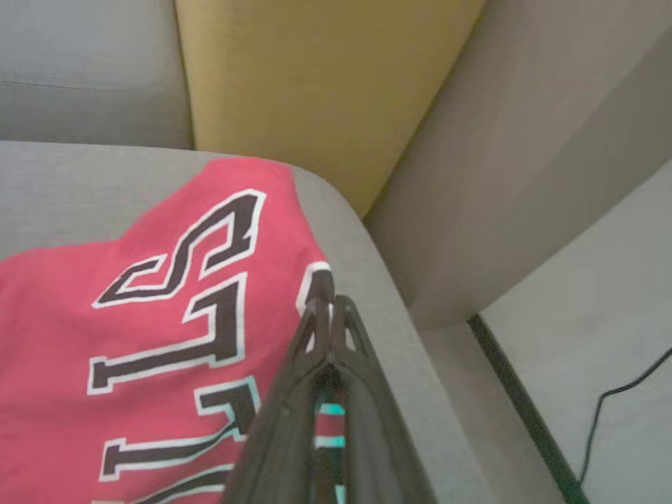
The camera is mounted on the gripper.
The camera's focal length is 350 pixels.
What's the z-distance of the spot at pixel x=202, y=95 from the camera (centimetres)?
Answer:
45.6 centimetres
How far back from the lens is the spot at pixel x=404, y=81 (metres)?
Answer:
0.450 metres
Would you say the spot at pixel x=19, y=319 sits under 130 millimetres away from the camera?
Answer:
No
